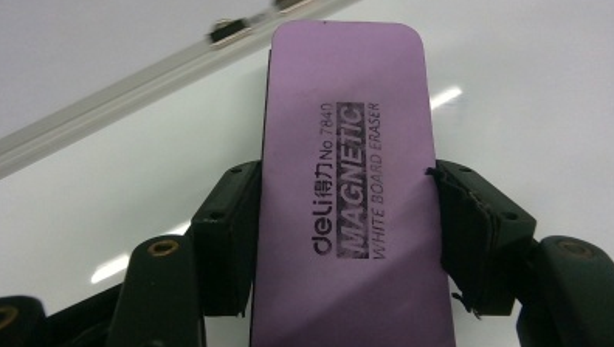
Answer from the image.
Find a purple magnetic whiteboard eraser. Give the pixel, then the depth in centimeters. If something is missing from the image, reply "missing".
346,191, 9 centimetres
From the camera, how far is the surface at 228,183 (centimeters)? Roughly is fine.
8 centimetres
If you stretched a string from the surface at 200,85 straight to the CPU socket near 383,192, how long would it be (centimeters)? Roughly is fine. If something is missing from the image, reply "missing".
missing
